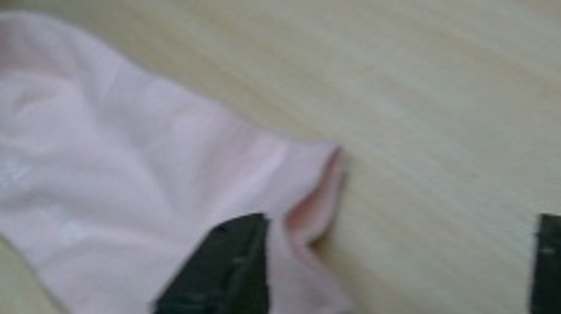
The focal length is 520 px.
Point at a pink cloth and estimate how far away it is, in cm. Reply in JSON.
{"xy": [101, 164], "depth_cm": 17.7}
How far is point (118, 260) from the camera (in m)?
0.16
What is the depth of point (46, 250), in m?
0.17
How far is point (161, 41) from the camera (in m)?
0.20
